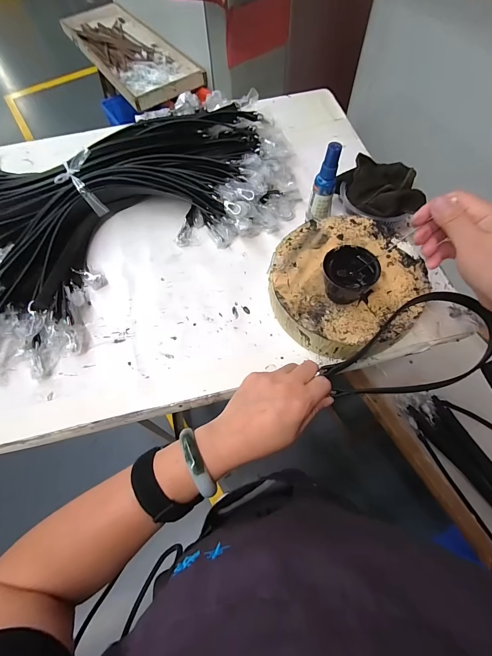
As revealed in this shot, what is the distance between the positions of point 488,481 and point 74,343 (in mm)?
914

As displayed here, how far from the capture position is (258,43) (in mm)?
836

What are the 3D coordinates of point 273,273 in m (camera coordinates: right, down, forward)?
(0.036, -0.072, 0.418)

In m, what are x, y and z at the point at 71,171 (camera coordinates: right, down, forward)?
(-0.266, -0.239, 0.483)

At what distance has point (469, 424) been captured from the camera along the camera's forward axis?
0.79 meters

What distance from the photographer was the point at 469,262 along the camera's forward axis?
279 millimetres

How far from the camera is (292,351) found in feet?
1.40

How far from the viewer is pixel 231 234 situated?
50.4cm

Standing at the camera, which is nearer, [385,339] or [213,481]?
[213,481]

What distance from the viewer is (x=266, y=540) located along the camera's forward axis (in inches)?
8.24

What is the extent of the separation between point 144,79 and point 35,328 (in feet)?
5.59

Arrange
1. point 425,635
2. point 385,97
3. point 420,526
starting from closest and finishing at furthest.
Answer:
point 425,635 < point 385,97 < point 420,526

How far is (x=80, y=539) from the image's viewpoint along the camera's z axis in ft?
0.88

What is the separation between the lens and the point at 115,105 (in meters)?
2.09

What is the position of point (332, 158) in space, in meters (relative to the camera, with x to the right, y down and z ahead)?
(0.115, -0.223, 0.418)

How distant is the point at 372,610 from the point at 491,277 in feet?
0.85

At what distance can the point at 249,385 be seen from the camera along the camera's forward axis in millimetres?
313

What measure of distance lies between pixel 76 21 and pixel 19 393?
2531mm

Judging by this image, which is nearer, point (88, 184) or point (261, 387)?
point (261, 387)

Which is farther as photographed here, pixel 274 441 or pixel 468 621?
pixel 274 441

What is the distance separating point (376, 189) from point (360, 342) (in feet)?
0.80

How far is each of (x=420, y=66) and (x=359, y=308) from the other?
0.75 m

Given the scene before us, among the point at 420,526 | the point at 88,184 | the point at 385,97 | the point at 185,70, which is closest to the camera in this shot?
the point at 88,184
